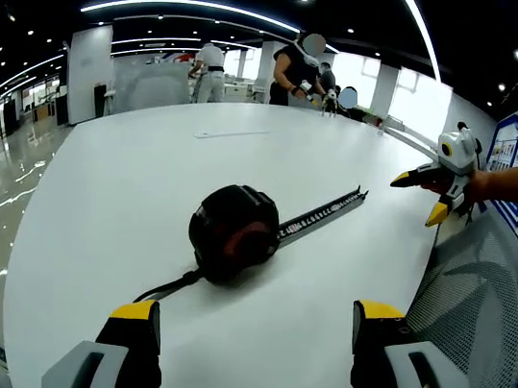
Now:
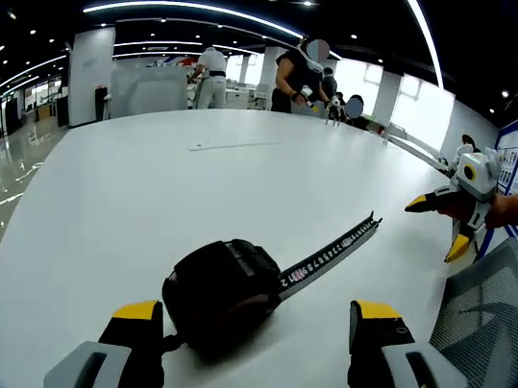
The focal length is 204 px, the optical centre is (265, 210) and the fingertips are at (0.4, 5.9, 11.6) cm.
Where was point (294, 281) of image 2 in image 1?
[290, 232]
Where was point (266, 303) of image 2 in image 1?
[269, 236]
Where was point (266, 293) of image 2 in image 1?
[268, 226]
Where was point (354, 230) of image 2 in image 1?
[342, 199]
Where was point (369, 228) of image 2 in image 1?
[356, 198]
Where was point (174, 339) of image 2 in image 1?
[194, 274]
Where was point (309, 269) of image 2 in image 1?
[303, 224]
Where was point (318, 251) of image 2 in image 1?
[310, 211]
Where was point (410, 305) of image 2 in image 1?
[396, 266]
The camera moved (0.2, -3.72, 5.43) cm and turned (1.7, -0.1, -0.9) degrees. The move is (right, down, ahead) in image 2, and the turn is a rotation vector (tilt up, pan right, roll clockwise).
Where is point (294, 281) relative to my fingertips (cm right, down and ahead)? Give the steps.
In image 1: (290, 232)
Lens distortion: too large to triangulate
Depth ~ 20.1 cm
Right of the camera ~ 3.0 cm
Down from the camera ~ 7.4 cm
Offset = (right, down, depth) - fingertips = (3.0, 7.4, 20.1) - (0.4, 5.9, 11.6) = (2.6, 1.5, 8.5) cm
Between the fingers? no
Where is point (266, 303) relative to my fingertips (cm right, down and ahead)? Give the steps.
In image 1: (269, 236)
Lens distortion: too large to triangulate
Depth ~ 13.8 cm
Right of the camera ~ 0.1 cm
Down from the camera ~ 6.9 cm
Offset = (right, down, depth) - fingertips = (0.1, 6.9, 13.8) - (0.4, 5.9, 11.6) = (-0.3, 1.0, 2.2) cm
Between the fingers? no
